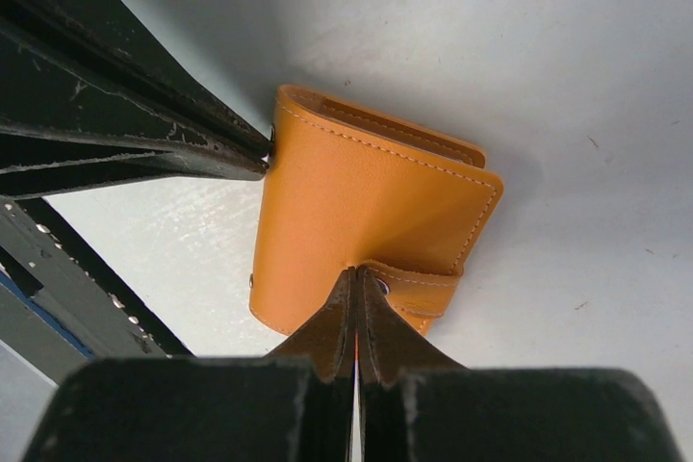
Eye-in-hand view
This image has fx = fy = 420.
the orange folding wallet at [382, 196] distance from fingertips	3.4 centimeters
